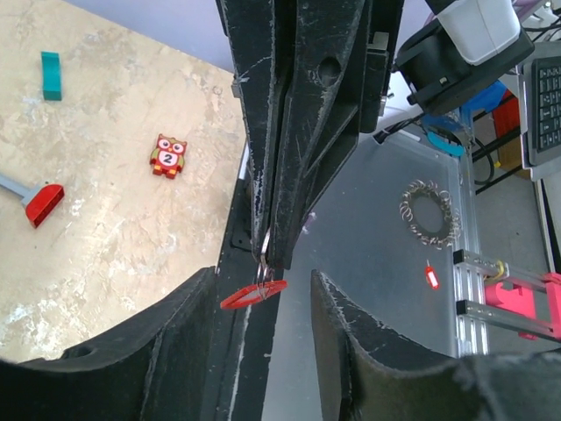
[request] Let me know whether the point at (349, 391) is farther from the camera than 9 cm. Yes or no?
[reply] No.
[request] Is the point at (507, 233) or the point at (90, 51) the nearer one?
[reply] The point at (90, 51).
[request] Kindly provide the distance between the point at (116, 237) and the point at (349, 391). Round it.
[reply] Roughly 57 cm.
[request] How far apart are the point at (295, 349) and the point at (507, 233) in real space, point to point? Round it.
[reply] Roughly 219 cm.
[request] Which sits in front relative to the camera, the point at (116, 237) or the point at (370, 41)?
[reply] The point at (370, 41).
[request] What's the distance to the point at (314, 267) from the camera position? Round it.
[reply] Roughly 68 cm.
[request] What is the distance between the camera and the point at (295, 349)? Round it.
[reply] Roughly 61 cm.
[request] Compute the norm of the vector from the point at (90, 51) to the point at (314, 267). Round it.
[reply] Roughly 55 cm.
